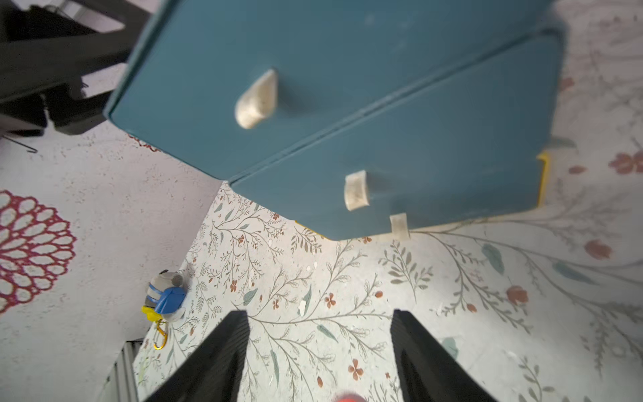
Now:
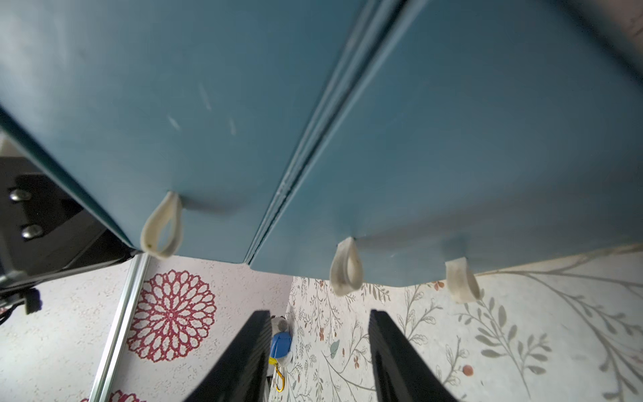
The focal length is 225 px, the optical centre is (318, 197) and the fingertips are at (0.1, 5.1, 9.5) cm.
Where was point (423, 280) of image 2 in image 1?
[359, 235]
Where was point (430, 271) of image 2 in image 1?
[375, 224]
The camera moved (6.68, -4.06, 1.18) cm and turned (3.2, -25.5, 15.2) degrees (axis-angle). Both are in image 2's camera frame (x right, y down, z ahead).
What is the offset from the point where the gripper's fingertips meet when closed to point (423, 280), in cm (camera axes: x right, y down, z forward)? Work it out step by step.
Same point in image 1: (359, 235)
Lens distortion: small
With the camera's turn undone = (359, 235) rotated by (-3.2, 25.5, -15.2) degrees = (494, 228)
Parallax in x = 494 - 423 = 71 px
Pixels from centre = 494 - 318 = 176 px
Depth = (focal length * move right - pixels from centre * move ahead) / parallax = (225 * 6.68 - 176 * 1.18) / 71 = (1503 - 207.68) / 71 = 1295.32 / 71 = 18.2 cm
Right of the camera: about 8.5 cm
Down from the camera: about 6.3 cm
Offset = (right, down, depth) - fingertips = (8.5, 6.3, 18.2) - (0.1, 5.1, 9.5) = (8.4, 1.2, 8.7) cm
Between the fingers? no
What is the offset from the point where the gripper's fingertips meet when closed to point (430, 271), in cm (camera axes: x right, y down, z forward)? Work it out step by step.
Same point in image 1: (375, 224)
Lens distortion: small
With the camera's turn undone = (375, 224) rotated by (-3.2, 25.5, -15.2) degrees = (514, 210)
Parallax in x = 514 - 430 = 84 px
Pixels from centre = 514 - 318 = 196 px
Depth = (focal length * move right - pixels from centre * move ahead) / parallax = (225 * 6.68 - 196 * 1.18) / 84 = (1503 - 231.28) / 84 = 1271.72 / 84 = 15.1 cm
Right of the camera: about 7.5 cm
Down from the camera: about 4.7 cm
Offset = (right, down, depth) - fingertips = (7.5, 4.7, 15.1) - (0.1, 5.1, 9.5) = (7.4, -0.4, 5.6) cm
Between the fingers? no
